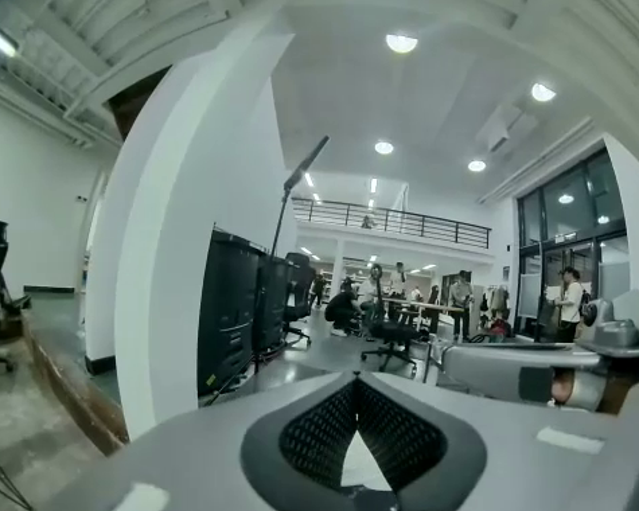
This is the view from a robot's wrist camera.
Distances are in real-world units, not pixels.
Query: For the log: distance between point (269, 301) and point (336, 176)? Reply in plain English.
Result: Just about 5.95 m.
Query: Looking at this photo, what's the depth of point (464, 137)? Reply in plain English.
Result: It's 4.25 m away.
Query: Estimate the camera's range to point (271, 358). Reply in plain English.
Result: Looks like 1.87 m.
Query: Of point (336, 176) and point (249, 268), which one is farther from the camera? Reply in plain English.
Result: Point (336, 176) lies farther out.
Query: I'd like to know the distance between point (271, 358) and point (210, 213). Reply in plain English.
Result: ~1.62 m
Query: Which one is closer to the lens, point (334, 110) or point (269, 301), in this image? Reply in plain English.
Result: Pretty sure it's point (269, 301).
Query: Can you tell how far point (210, 213) is from the camera? Reply in plain English.
Result: Roughly 0.75 m.
